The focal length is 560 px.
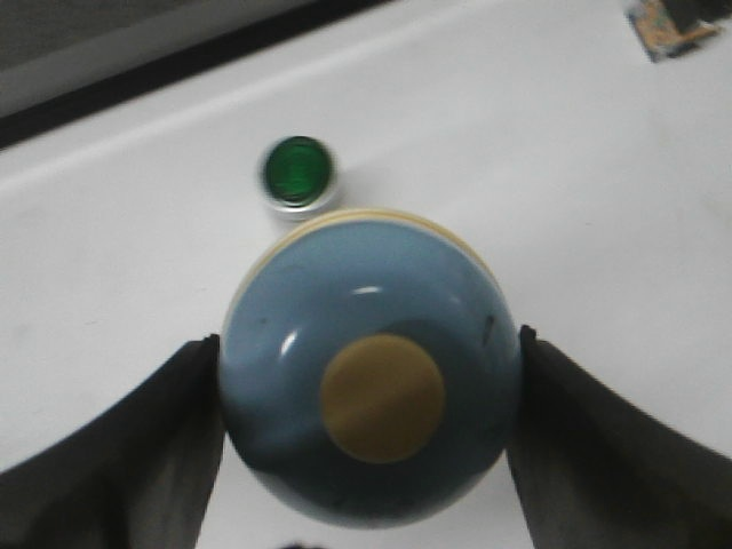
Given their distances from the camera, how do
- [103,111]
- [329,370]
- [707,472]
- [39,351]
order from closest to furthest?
[707,472]
[329,370]
[39,351]
[103,111]

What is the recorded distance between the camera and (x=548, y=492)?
9.7 centimetres

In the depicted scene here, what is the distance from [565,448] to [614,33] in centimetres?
26.1

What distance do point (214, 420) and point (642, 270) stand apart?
0.22 meters

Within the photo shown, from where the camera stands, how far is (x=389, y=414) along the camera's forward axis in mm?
90

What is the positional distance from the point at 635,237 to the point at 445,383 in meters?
0.20

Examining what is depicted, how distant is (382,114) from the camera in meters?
0.27

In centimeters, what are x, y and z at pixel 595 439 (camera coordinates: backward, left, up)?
(-8.1, -3.3, -2.7)

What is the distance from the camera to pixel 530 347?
0.354 ft

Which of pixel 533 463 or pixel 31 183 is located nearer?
pixel 533 463

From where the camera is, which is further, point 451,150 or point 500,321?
point 451,150

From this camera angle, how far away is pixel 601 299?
0.834ft

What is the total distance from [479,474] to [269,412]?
3.8cm

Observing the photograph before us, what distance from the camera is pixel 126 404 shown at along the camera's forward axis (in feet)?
0.29

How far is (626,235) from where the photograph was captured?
262mm

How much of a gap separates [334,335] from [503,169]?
0.654ft

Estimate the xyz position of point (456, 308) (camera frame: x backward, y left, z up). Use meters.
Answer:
(-0.094, -0.015, -0.010)

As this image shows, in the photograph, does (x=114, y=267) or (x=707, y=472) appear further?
(x=114, y=267)

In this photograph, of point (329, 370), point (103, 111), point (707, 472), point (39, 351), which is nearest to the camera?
point (707, 472)

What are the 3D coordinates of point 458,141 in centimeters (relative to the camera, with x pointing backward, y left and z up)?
(-27.2, -4.4, 5.2)

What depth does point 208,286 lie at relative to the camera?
25.2 centimetres

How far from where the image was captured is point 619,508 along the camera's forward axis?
0.07 meters

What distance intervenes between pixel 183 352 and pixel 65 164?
19.7cm
